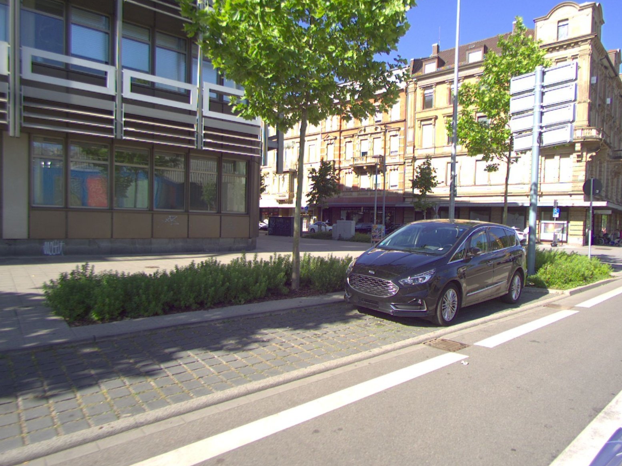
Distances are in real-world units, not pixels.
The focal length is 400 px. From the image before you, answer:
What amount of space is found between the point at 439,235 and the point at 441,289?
3245 millimetres

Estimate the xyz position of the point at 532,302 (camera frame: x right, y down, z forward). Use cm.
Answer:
(455, 138, 812)

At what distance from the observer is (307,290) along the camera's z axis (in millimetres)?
8112

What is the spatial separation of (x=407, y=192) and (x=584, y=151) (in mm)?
15893

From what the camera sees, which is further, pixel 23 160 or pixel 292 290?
pixel 23 160

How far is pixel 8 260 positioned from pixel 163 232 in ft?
14.7

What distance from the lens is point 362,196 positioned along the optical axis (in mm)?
45826

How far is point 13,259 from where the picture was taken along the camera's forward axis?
11.0 meters

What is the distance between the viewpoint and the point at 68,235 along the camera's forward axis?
12.3 m

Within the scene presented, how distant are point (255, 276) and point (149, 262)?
5436 mm

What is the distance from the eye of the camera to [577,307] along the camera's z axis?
25.9 feet

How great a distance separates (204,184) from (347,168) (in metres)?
29.1

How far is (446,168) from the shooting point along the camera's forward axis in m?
39.5

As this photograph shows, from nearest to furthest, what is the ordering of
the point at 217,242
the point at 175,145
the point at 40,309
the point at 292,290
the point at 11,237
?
the point at 40,309, the point at 292,290, the point at 11,237, the point at 175,145, the point at 217,242

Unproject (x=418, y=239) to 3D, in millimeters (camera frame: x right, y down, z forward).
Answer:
(2306, 136, 8487)

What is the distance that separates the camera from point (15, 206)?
37.7 ft

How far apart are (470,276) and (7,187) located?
490 inches

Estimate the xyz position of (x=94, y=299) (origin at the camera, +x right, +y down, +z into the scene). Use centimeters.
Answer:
(-303, 90, 560)

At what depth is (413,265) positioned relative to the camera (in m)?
6.08

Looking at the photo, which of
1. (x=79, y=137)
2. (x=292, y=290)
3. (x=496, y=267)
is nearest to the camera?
(x=496, y=267)

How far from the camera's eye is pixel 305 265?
861 centimetres

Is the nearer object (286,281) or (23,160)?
(286,281)

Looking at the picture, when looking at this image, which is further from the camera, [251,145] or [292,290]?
[251,145]
